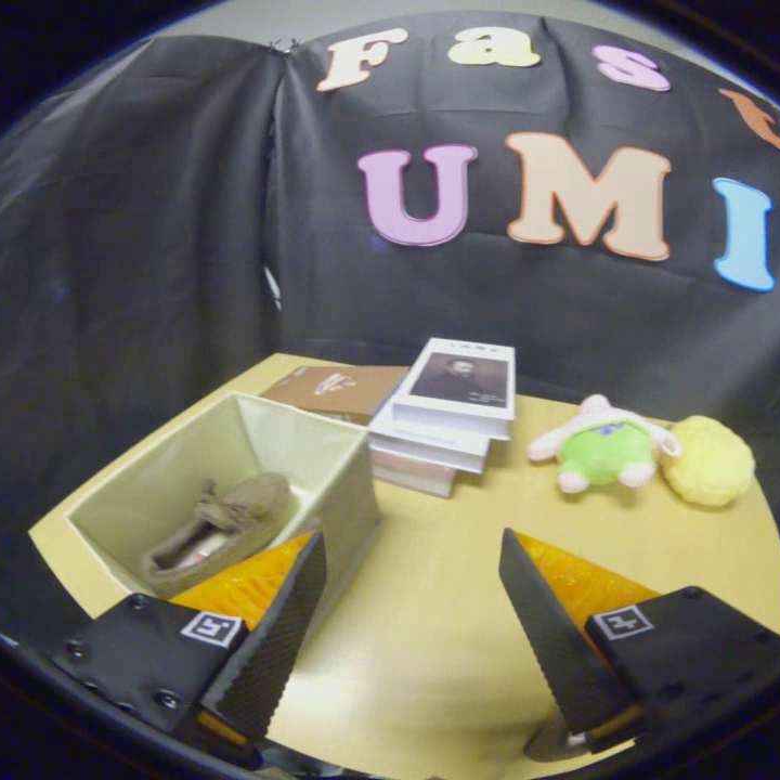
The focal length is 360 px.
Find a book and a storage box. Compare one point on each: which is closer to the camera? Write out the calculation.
Book: pixel (455, 393), depth: about 50.5 cm
Storage box: pixel (248, 437), depth: about 43.3 cm
Comparison: 43.3 < 50.5
Closer to the camera: storage box
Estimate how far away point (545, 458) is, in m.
0.519
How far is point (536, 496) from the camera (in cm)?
46.3
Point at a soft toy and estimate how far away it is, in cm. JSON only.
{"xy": [605, 442], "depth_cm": 43.0}
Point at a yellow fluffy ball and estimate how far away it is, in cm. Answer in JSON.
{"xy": [710, 475], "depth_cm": 38.1}
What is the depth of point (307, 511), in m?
0.247
